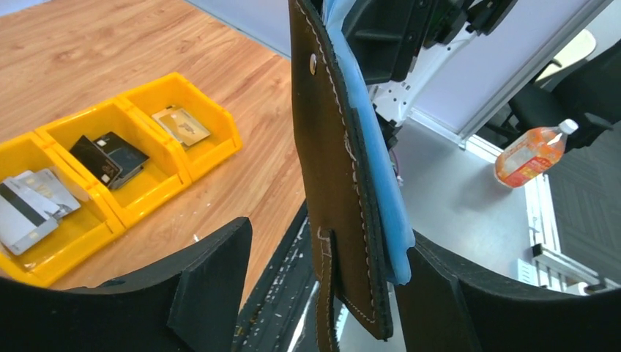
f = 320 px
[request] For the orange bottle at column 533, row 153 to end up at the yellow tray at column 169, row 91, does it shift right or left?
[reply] Left
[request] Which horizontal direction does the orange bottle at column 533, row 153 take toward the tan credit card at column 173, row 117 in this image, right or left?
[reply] Left
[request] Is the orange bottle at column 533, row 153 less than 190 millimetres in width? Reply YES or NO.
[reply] YES
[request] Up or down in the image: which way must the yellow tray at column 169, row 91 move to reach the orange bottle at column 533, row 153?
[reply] Down
